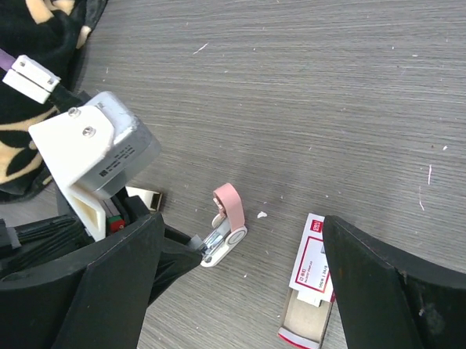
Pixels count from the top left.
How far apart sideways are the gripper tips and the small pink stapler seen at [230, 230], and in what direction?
13 mm to the left.
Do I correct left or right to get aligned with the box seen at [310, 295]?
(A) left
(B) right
(B) right
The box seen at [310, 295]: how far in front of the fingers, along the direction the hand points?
13 mm.
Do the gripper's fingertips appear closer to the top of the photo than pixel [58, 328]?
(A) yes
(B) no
(A) yes
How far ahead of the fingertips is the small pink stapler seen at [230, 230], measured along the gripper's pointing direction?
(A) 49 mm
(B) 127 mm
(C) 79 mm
(C) 79 mm
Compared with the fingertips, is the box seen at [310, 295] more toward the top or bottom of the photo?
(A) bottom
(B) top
(A) bottom
